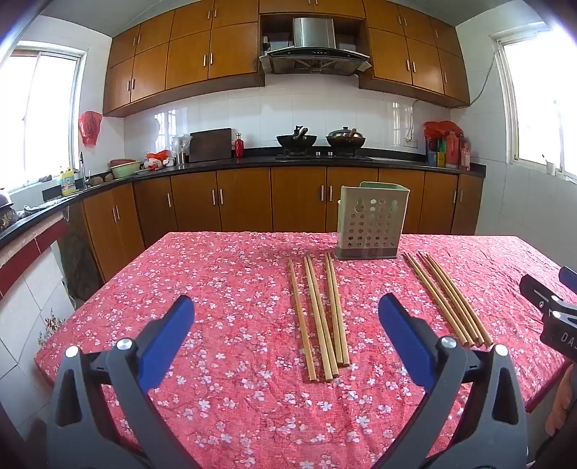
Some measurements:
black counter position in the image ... (288, 158)
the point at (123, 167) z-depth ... 166 centimeters
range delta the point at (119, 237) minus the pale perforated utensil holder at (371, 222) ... 95 centimeters
